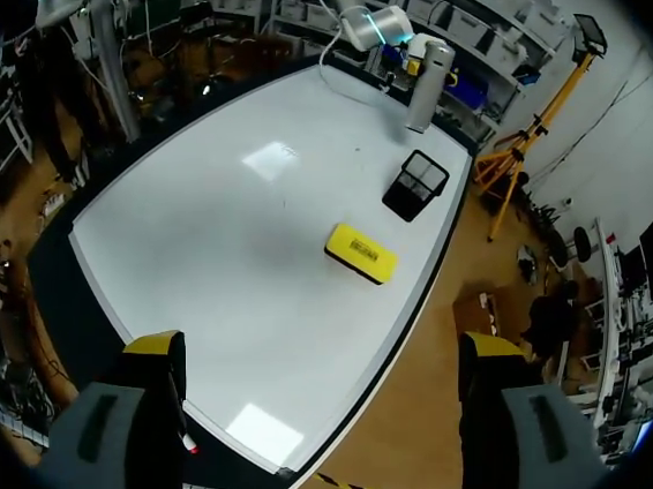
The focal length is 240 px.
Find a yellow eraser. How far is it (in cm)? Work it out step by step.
Pixel: (360, 254)
Edges: (332, 236), (391, 271)
Span in the image = √((391 − 332)² + (271 − 236)²) = 69 px
Real span ≈ 10.6 cm
Distance from the camera = focal length × real span / span in the image = 240 × 10.6 / 69 = 36.9 cm
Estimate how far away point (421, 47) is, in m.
0.36
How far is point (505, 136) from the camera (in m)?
1.57
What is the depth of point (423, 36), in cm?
34.4
